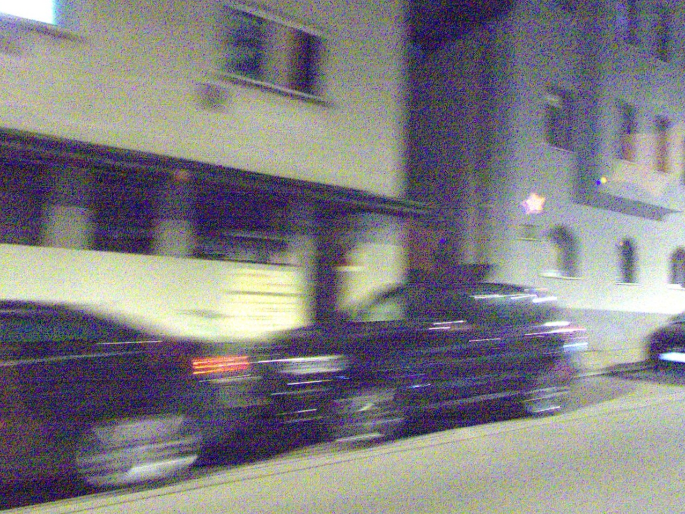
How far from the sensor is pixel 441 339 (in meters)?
5.92

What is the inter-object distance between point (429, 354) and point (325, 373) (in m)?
1.27

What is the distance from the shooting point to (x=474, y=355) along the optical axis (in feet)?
20.3

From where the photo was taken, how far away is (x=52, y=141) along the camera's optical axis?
6610mm

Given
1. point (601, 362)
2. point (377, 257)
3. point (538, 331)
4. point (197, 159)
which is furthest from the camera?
point (601, 362)

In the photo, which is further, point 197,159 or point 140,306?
point 197,159

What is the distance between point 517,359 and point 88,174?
20.8ft

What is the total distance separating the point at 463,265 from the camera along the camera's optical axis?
1337cm

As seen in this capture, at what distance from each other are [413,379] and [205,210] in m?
10.6

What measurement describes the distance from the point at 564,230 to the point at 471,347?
866 cm

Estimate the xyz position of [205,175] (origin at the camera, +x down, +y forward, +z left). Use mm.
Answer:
(-1148, 7725, 2015)

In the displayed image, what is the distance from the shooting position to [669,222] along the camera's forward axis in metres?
16.3

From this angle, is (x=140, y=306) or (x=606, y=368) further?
(x=606, y=368)

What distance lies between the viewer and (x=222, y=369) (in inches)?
184

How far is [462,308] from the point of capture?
6.77 metres

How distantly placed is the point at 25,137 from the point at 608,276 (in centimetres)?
1384

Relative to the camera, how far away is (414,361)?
5.73 meters

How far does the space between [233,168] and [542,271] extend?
8336 mm

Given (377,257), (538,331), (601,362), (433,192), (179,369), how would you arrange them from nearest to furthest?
1. (179,369)
2. (538,331)
3. (377,257)
4. (601,362)
5. (433,192)

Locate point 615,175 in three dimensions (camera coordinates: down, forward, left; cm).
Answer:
(-200, 1416, -707)

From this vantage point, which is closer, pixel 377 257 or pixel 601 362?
pixel 377 257

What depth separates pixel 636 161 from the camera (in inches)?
586

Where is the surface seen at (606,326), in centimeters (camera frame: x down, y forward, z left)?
(179, 1442, -705)
